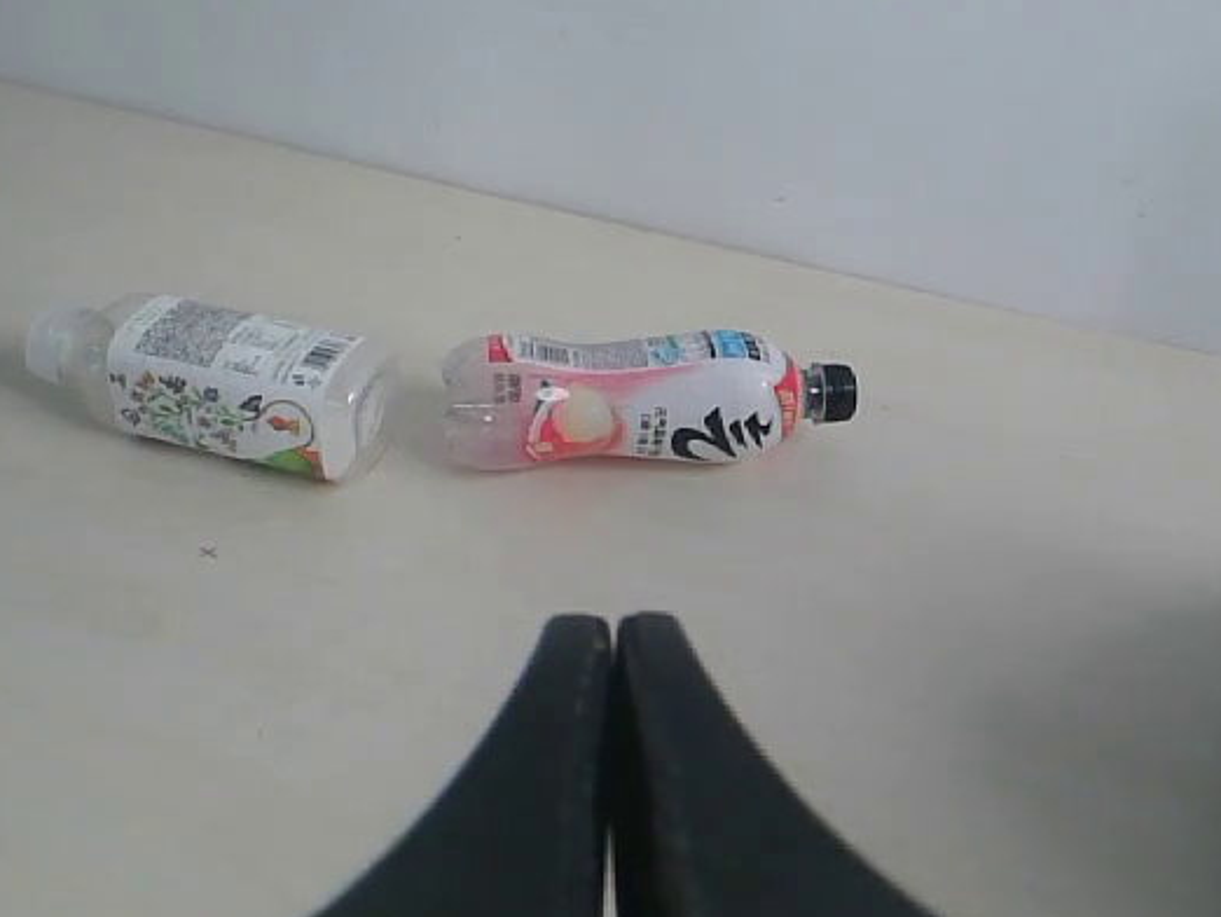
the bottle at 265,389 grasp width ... 6.9 centimetres
